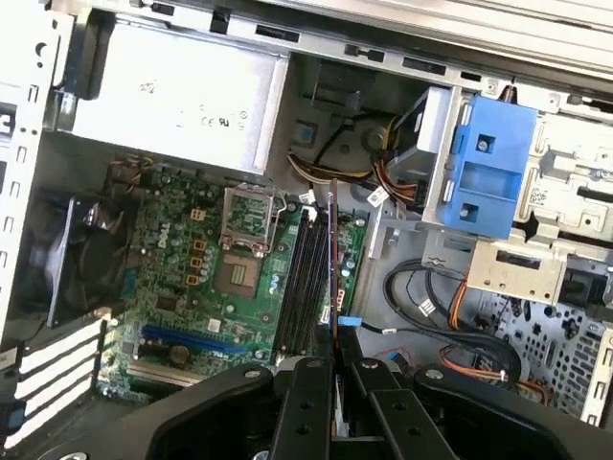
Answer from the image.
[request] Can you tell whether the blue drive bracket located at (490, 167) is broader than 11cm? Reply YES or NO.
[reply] NO
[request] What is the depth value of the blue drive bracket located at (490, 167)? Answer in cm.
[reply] 23.2cm
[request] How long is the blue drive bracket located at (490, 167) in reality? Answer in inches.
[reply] 3.2in
